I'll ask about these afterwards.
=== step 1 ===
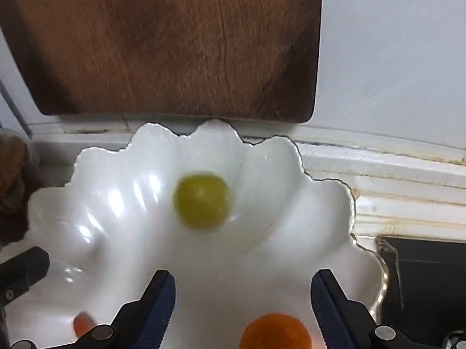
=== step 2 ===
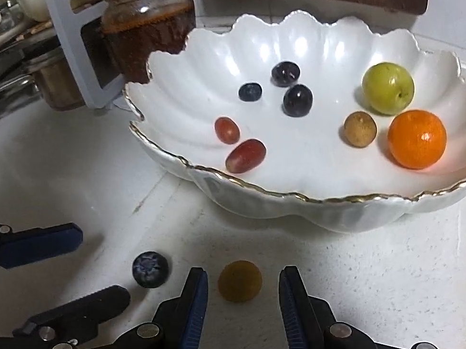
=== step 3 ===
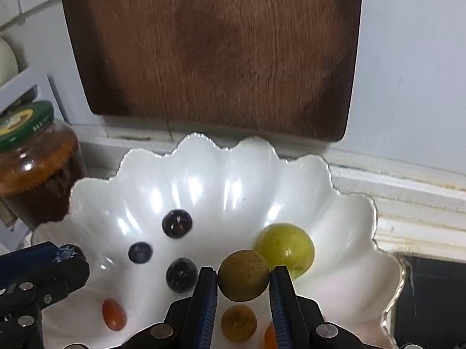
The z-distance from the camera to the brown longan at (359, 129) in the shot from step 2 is 20 cm.
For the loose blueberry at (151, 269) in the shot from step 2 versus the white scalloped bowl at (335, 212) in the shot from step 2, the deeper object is the loose blueberry.
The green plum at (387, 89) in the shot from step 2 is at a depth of 21 cm.
